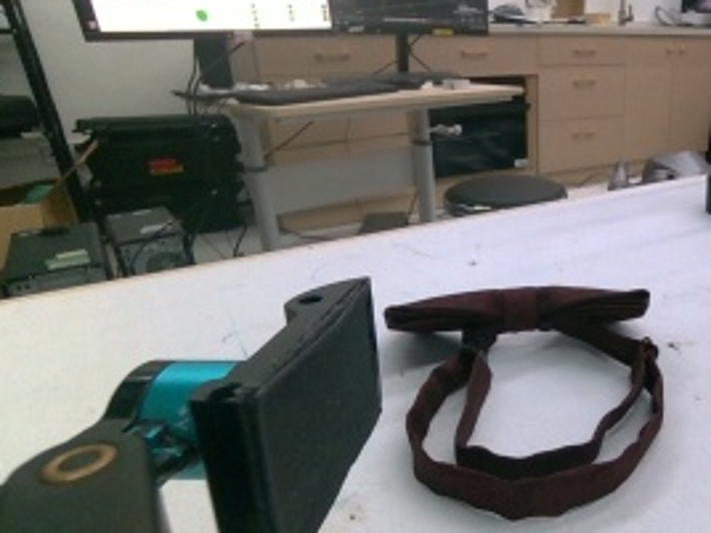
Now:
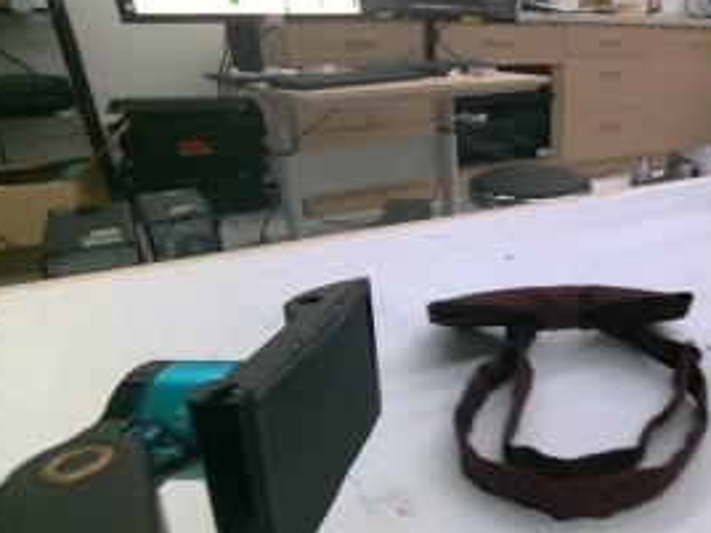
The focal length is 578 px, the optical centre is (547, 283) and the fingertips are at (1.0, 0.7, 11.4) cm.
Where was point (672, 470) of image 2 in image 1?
[626, 466]
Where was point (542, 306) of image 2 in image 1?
[500, 308]
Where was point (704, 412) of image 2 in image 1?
[659, 407]
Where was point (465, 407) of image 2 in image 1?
[418, 411]
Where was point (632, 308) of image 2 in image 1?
[590, 308]
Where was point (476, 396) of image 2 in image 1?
[430, 400]
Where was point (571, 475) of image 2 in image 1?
[523, 474]
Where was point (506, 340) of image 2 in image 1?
[463, 344]
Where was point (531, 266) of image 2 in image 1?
[495, 271]
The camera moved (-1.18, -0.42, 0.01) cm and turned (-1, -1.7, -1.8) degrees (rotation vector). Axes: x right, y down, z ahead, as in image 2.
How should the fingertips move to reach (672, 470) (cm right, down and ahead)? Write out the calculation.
Same point in image 1: (626, 466)
Lens distortion: small
Corrected for the turn = (626, 466) rotated by (1, 1.7, 1.8) degrees = (637, 458)
Parallax in x = 637 - 672 = -35 px
Pixels from centre = 637 - 547 = 90 px
Depth = (focal length * move right - pixels from centre * move ahead) / parallax = (578 * (-1.18) - 90 * 0.01) / (-35) = (-682.04 - 0.9) / (-35) = -682.94 / (-35) = 19.5 cm
Right of the camera = (x - centre x) * depth / focal length = (672 - 547) * 19.5 / 578 = 4.2 cm
Down from the camera = (y - centre y) * depth / focal length = (470 - 283) * 19.5 / 578 = 6.3 cm
From the fingertips = (right, down, depth) - fingertips = (4.2, 6.3, 19.5) - (1.0, 0.7, 11.4) = (3.2, 5.6, 8.1) cm
If I closed now, would that point be between the fingertips? no
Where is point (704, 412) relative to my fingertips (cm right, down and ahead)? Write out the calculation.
Same point in image 1: (659, 407)
Lens distortion: small
Corrected for the turn = (659, 407) rotated by (1, 1.7, 1.8) degrees = (673, 401)
Parallax in x = 673 - 704 = -31 px
Pixels from centre = 673 - 547 = 126 px
Depth = (focal length * move right - pixels from centre * move ahead) / parallax = (578 * (-1.18) - 126 * 0.01) / (-31) = (-682.04 - 1.26) / (-31) = -683.3 / (-31) = 22.0 cm
Right of the camera = (x - centre x) * depth / focal length = (704 - 547) * 22.0 / 578 = 6.0 cm
Down from the camera = (y - centre y) * depth / focal length = (412 - 283) * 22.0 / 578 = 4.9 cm
From the fingertips = (right, down, depth) - fingertips = (6.0, 4.9, 22.0) - (1.0, 0.7, 11.4) = (5.0, 4.2, 10.6) cm
If I closed now, would that point be between the fingertips? no
